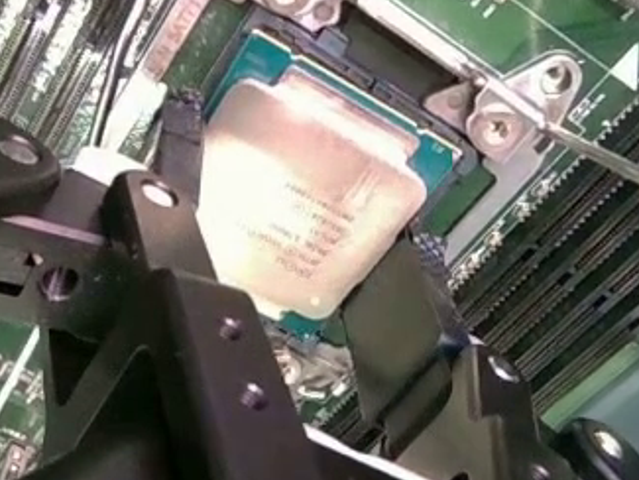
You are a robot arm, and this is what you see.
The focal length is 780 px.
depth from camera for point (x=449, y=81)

I'd say 5.8 inches.

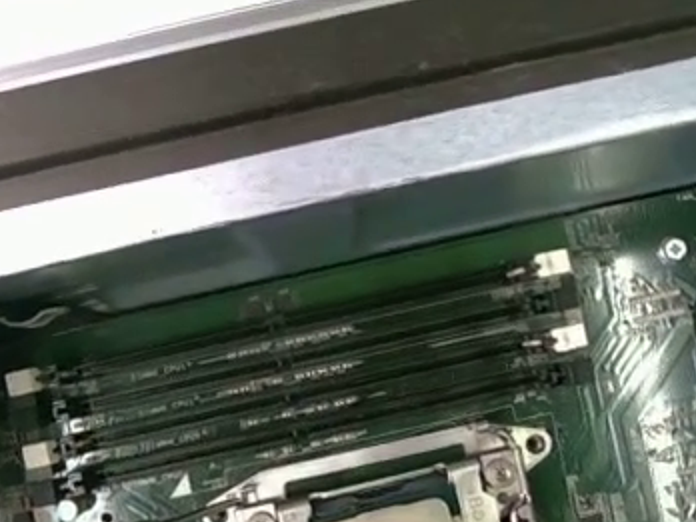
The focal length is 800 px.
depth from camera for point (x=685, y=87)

I'd say 3.3 inches.

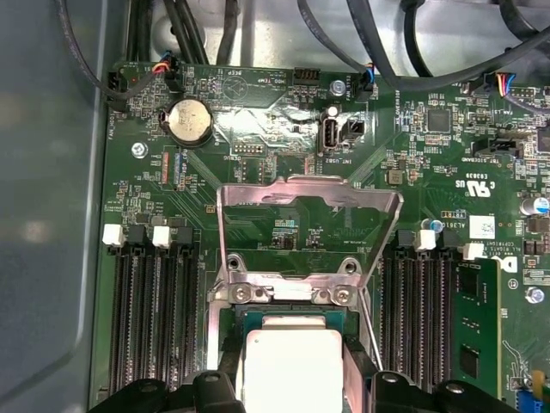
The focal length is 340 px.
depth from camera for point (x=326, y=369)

I'd say 5.8 inches.

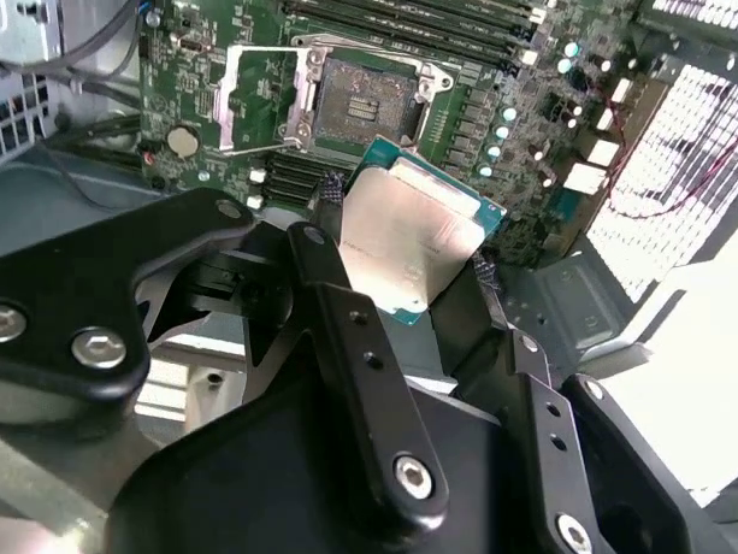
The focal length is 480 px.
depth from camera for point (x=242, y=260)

I'd say 3.9 inches.

